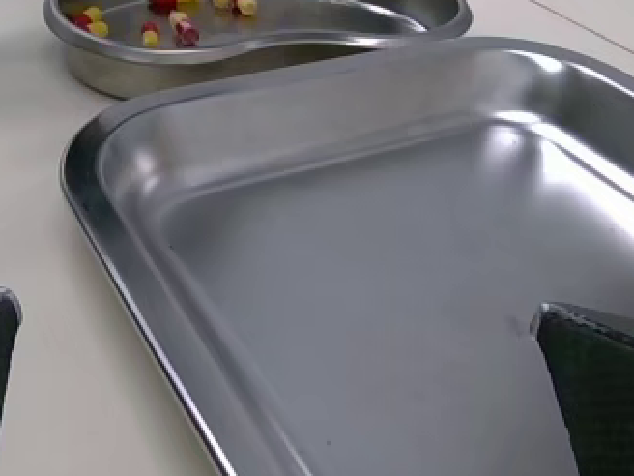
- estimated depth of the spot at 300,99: 0.268 m
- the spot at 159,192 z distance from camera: 0.237 m
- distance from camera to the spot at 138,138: 0.235 m
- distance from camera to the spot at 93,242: 0.185 m
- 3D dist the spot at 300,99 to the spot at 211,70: 0.037 m
